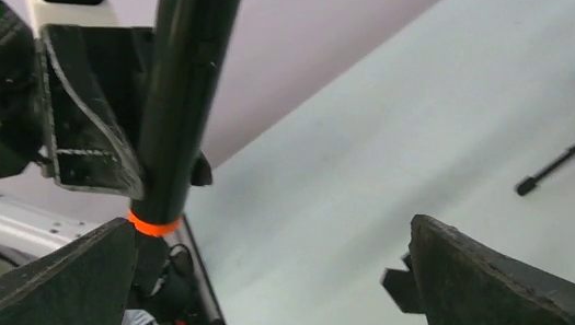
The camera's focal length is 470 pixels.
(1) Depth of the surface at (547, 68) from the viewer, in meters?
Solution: 0.625m
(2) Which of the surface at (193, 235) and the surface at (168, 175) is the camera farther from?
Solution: the surface at (193, 235)
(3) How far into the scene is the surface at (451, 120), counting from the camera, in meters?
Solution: 0.643m
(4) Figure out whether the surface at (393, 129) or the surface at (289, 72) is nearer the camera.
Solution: the surface at (393, 129)
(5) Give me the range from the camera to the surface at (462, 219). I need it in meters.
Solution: 0.529m
